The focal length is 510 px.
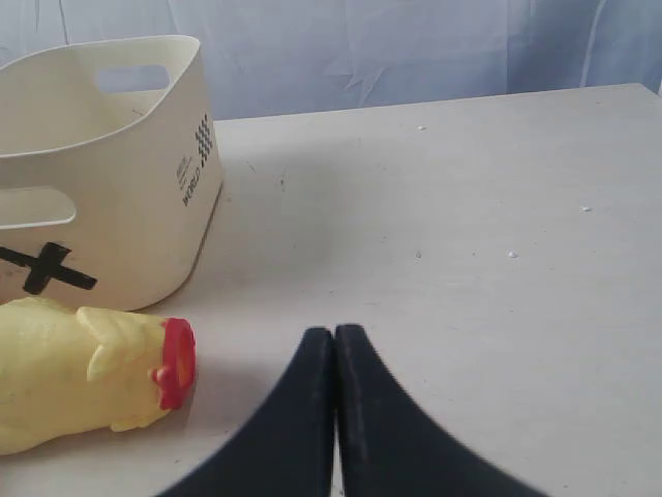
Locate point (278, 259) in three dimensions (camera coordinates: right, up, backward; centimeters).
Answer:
(-4.2, -2.6, -42.2)

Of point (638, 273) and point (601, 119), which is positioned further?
point (601, 119)

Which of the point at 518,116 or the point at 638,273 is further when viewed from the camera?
the point at 518,116

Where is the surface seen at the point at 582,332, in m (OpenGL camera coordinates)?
(0.165, -0.068, -0.335)

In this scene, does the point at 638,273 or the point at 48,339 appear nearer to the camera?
the point at 48,339

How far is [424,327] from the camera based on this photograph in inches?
13.68

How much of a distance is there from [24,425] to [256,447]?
255 mm

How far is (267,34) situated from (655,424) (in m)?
0.628

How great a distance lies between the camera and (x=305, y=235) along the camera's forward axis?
446mm

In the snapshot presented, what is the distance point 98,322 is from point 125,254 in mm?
82

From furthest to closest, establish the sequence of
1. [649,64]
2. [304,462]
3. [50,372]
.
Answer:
[649,64], [50,372], [304,462]

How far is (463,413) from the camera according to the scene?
29.2 cm

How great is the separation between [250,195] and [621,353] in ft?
1.120

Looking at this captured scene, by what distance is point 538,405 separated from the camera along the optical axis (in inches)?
11.59

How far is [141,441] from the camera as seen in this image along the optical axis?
0.967ft

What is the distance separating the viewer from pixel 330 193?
0.502 metres

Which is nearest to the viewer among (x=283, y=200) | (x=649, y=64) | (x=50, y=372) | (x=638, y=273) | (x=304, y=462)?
(x=304, y=462)

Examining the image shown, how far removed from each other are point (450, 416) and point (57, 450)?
8.83 inches

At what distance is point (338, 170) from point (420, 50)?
28.1 centimetres

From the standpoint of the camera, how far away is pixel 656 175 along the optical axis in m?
0.477

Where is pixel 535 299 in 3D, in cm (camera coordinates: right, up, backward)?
(14.5, -5.1, -36.1)

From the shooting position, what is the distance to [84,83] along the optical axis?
0.500 m

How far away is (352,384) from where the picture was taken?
0.292ft
